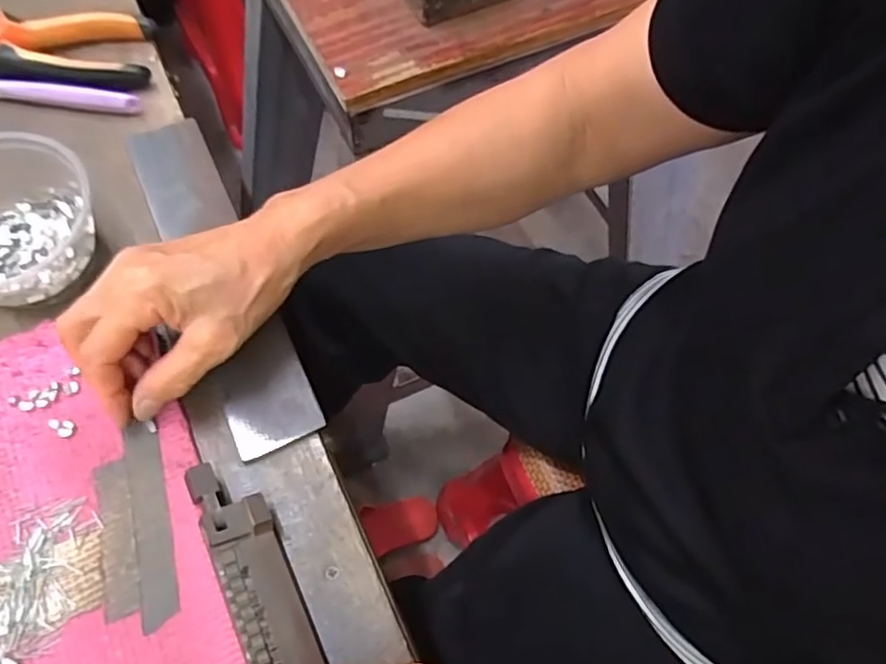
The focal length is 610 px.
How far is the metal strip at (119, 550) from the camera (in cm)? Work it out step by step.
Edges: (111, 460), (123, 619)
Real size ~ 8.0 cm
Apparent size = sqrt((123 - 111)**2 + (619 - 460)**2) = 159 px
Distance from the camera = focal length * real size / apparent size = 610 * 8.0 / 159 = 30.7 cm
